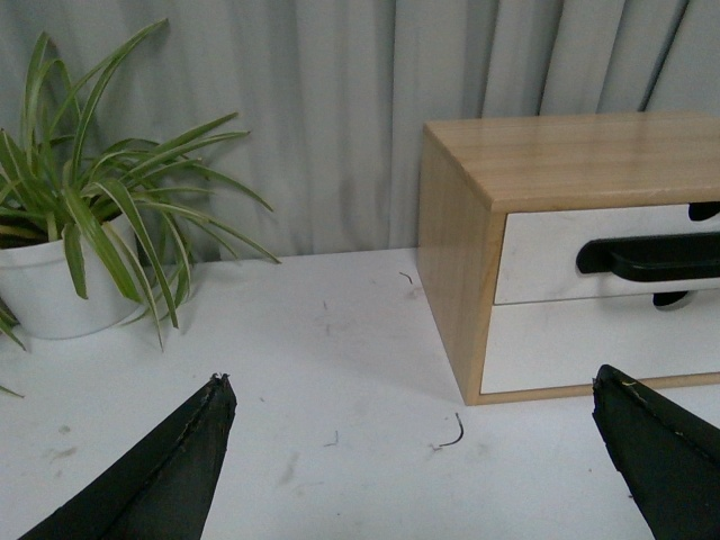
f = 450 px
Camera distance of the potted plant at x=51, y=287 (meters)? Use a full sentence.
Relative to the camera, the potted plant at x=51, y=287 sits at a depth of 0.465 m.
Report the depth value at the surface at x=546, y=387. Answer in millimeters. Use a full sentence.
Along the camera's viewing axis, the surface at x=546, y=387 is 413 mm out.
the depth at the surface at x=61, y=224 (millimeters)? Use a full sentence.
From the lens, the surface at x=61, y=224 is about 477 mm away.
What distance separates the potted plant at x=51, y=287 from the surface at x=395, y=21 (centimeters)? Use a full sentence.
The segment joining the potted plant at x=51, y=287 and the surface at x=395, y=21 has a length of 47.1 cm.
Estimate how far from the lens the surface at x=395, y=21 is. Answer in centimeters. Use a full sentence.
From the viewpoint of this photo, the surface at x=395, y=21 is 50.1 cm away.
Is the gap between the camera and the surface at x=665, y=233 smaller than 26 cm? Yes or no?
No.
